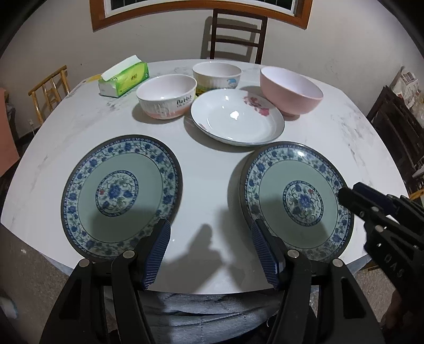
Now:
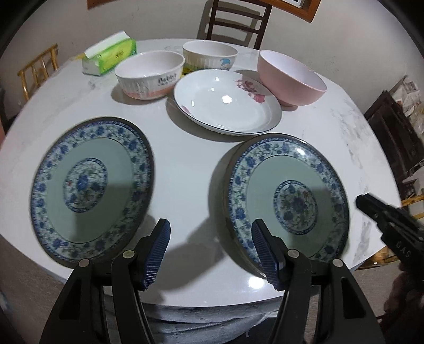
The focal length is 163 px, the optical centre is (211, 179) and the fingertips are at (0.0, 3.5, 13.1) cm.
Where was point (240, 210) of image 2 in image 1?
[255, 207]
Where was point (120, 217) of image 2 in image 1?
[153, 218]
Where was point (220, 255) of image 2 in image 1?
[239, 247]
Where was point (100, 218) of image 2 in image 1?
[133, 220]
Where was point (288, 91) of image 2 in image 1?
[289, 103]
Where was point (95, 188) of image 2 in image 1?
[127, 195]
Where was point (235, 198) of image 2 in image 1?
[250, 197]
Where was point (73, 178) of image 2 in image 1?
[104, 188]
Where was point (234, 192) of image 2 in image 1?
[249, 192]
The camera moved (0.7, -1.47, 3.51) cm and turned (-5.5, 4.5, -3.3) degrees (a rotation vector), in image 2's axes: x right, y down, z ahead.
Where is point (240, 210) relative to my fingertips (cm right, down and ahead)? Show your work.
In image 1: (255, 207)
Lens distortion: small
Without the rotation = (255, 207) rotated by (5.5, -4.5, 3.3) degrees = (240, 193)
Parallax in y = 193 − 210 = -17 px
Pixels from centre = 193 − 179 = 14 px
Depth = (focal length × move down − pixels from centre × move ahead) / parallax = (163 × (-1.47) − 14 × 3.51) / (-17) = (-239.61 − 49.14) / (-17) = -288.75 / (-17) = 17.0 cm
Right of the camera = (x − centre x) × depth / focal length = (240 − 211) × 17.0 / 163 = 3.0 cm
Down from the camera = (y − centre y) × depth / focal length = (210 − 179) × 17.0 / 163 = 3.2 cm
Offset = (right, down, depth) − fingertips = (3.0, 3.2, 17.0) − (0.0, 3.5, 13.1) = (3.0, -0.3, 3.9) cm
If I closed now, would that point be between the fingertips? no
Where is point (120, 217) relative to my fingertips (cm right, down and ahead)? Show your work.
In image 1: (153, 218)
Lens distortion: too large to triangulate
Depth ≈ 14.6 cm
Right of the camera ≈ -9.3 cm
Down from the camera ≈ 3.9 cm
Offset = (right, down, depth) − fingertips = (-9.3, 3.9, 14.6) − (0.0, 3.5, 13.1) = (-9.3, 0.4, 1.5) cm
If I closed now, would that point be between the fingertips? no
